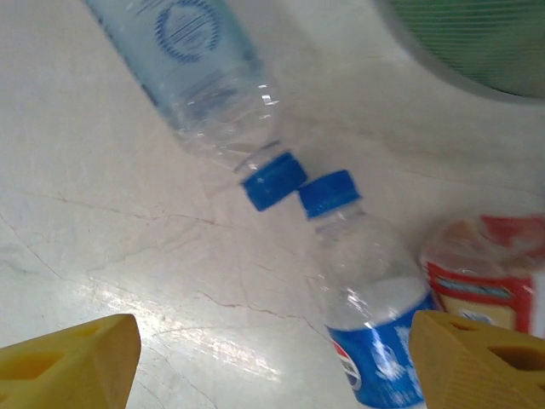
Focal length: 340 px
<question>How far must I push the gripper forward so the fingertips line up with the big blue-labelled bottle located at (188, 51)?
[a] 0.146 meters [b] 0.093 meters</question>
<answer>b</answer>
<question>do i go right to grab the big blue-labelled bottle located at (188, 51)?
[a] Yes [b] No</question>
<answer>b</answer>
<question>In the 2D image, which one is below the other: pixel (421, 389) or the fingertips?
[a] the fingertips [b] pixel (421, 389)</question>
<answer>b</answer>
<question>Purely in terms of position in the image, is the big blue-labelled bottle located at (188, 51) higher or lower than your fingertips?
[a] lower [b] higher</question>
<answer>b</answer>
